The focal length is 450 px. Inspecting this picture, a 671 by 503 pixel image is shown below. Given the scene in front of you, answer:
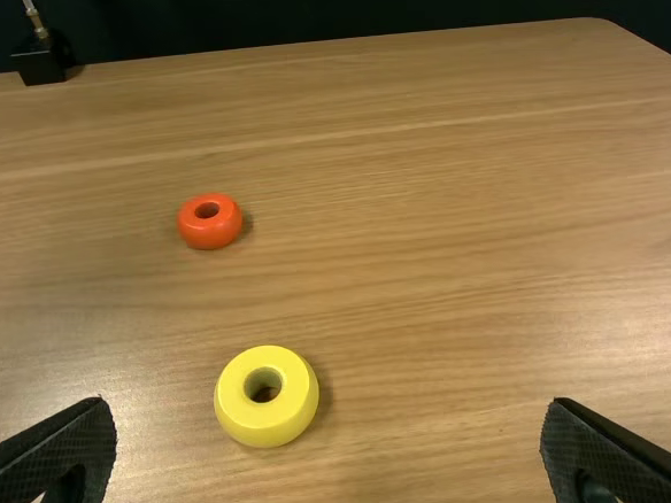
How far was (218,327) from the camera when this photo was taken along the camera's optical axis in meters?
0.254

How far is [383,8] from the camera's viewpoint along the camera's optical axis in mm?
643

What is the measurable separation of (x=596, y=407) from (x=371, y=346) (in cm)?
11.3

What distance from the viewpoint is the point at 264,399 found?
0.216m

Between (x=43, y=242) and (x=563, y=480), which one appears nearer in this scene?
(x=563, y=480)

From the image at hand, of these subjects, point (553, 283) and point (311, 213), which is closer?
point (553, 283)

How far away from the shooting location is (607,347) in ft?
0.781

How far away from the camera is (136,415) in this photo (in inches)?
8.53

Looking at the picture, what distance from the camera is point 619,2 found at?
0.668 m

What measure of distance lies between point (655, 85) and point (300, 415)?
1.622ft

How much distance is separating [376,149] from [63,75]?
1.275 feet

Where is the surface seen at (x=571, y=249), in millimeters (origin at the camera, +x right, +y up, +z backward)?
(154, 1, -292)

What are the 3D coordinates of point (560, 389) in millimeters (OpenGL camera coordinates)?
(112, -69, -221)

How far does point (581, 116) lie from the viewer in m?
0.416

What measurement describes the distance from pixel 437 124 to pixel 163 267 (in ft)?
0.887

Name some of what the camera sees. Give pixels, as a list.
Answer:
- yellow ring (265, 431)

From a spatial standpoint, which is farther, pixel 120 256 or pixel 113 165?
pixel 113 165

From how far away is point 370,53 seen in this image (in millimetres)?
539
